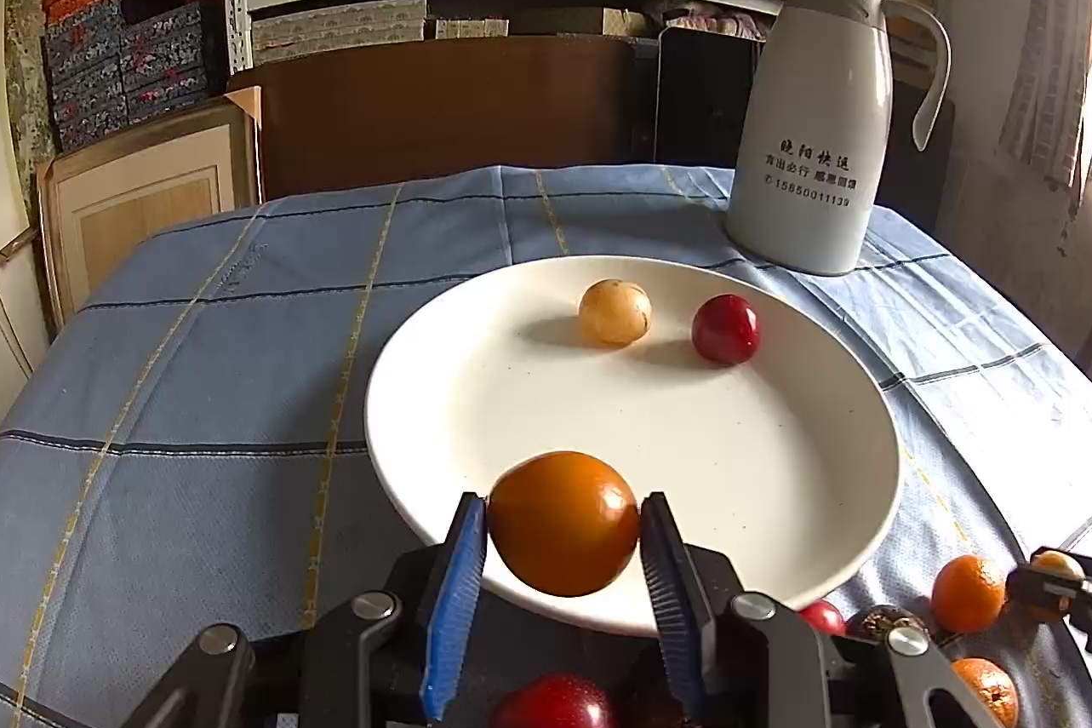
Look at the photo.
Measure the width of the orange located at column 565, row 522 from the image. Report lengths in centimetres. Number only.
3.4
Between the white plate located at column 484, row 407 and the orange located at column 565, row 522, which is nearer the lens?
orange
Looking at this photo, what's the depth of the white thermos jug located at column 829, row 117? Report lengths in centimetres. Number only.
35.0
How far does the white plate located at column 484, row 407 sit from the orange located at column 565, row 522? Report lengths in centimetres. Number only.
15.6
